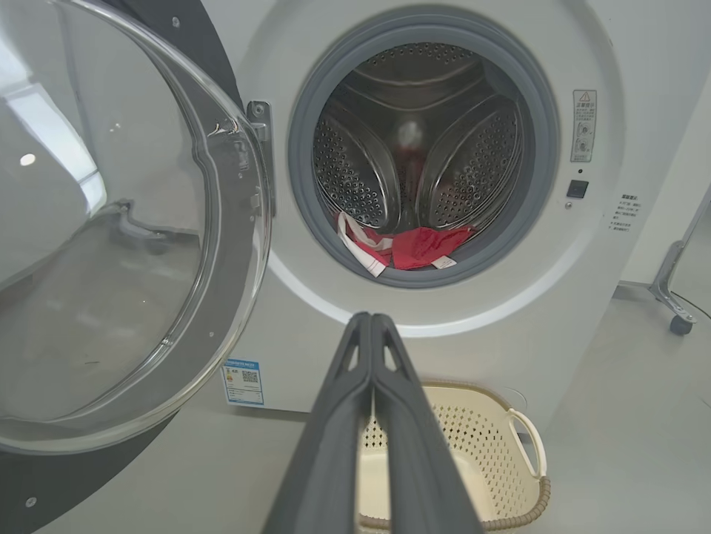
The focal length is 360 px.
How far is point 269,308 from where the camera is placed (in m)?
0.46

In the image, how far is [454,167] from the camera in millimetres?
722

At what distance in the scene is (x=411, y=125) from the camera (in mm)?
661

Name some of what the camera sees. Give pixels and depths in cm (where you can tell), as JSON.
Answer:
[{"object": "open door", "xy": [61, 222]}, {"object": "clothes", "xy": [412, 245], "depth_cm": 50.8}]

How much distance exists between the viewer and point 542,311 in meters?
0.45

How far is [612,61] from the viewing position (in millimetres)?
338

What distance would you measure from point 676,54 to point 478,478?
59.9cm

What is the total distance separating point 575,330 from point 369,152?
18.09 inches

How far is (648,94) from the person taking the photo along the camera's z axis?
34.5 cm

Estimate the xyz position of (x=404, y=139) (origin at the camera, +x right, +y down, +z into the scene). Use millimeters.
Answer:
(91, -239, 677)

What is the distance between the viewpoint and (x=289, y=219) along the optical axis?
45.8 cm

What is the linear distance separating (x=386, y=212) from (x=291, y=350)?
0.38m

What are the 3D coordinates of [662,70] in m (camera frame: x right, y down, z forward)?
(0.302, -0.193, 0.333)

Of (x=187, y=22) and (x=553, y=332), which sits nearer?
(x=187, y=22)

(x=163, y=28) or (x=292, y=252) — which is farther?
(x=292, y=252)

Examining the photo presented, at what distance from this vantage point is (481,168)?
28.34 inches

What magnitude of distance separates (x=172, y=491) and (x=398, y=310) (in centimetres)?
34.8

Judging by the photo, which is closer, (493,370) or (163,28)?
(163,28)
